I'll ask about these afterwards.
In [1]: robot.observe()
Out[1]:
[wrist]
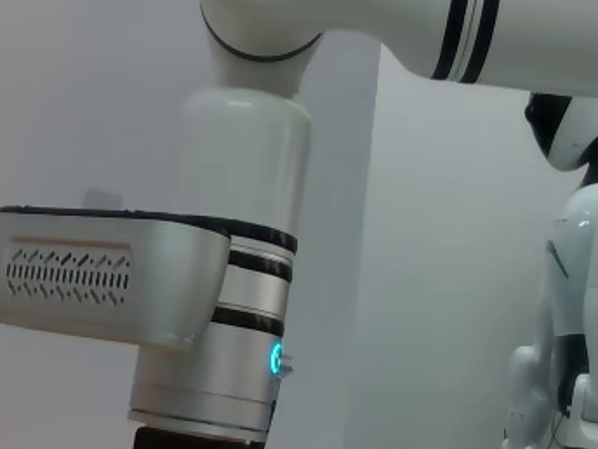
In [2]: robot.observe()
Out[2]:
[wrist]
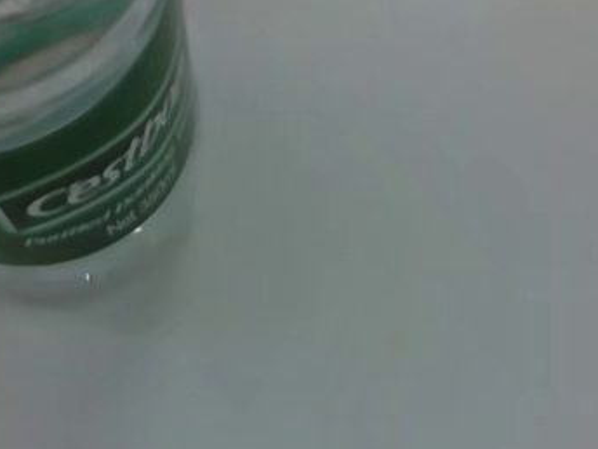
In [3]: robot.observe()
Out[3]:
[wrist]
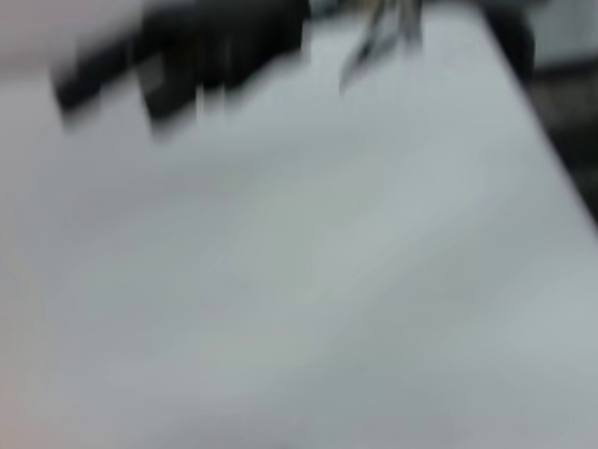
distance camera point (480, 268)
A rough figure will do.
About 0.56 m
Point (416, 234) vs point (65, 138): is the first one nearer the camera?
Yes
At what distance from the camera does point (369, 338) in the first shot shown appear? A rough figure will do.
About 2.51 m
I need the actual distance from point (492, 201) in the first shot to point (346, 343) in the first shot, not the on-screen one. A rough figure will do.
About 1.77 m
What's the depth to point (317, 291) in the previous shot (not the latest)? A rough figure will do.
About 0.22 m
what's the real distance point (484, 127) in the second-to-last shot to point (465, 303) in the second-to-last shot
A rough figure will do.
About 0.04 m
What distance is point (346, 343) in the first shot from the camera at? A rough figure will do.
About 0.79 m
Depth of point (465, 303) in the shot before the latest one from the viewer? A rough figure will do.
About 0.22 m
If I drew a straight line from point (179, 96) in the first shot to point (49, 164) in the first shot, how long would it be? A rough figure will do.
About 0.11 m
